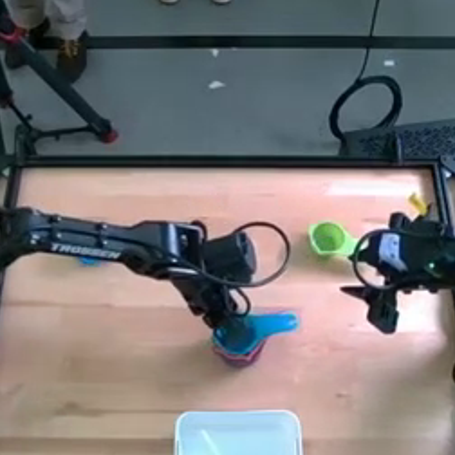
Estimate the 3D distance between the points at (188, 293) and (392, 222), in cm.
32.6
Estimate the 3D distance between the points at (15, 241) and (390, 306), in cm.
51.3
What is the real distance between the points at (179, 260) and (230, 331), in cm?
16.1
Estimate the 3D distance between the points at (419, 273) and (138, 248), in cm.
38.6
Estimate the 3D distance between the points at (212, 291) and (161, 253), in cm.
14.7
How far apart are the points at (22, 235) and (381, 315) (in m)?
0.489
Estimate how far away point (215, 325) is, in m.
0.881
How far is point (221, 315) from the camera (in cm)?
89.5
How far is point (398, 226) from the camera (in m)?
0.861
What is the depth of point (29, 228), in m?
0.689
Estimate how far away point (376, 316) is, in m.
0.804
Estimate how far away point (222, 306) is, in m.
0.920
